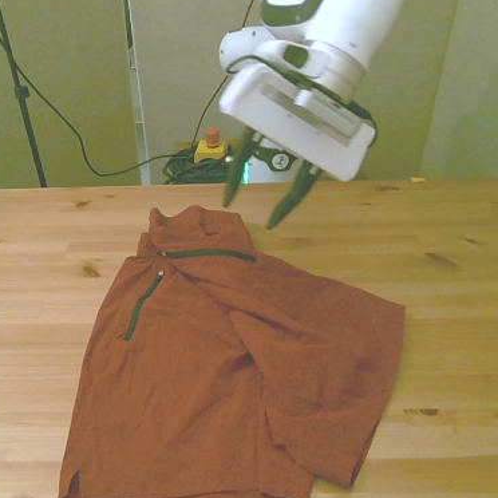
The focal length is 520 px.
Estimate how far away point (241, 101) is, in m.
0.61
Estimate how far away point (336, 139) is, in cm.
65.7
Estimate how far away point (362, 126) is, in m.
0.66
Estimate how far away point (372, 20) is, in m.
0.60
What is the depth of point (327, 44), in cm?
60.5
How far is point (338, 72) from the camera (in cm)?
60.8
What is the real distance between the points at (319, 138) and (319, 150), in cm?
1.5
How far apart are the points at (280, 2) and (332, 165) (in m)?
0.21
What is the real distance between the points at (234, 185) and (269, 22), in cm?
22.0
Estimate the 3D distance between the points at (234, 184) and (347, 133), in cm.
15.8
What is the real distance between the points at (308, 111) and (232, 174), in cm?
12.0
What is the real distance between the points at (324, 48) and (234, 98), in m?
0.12
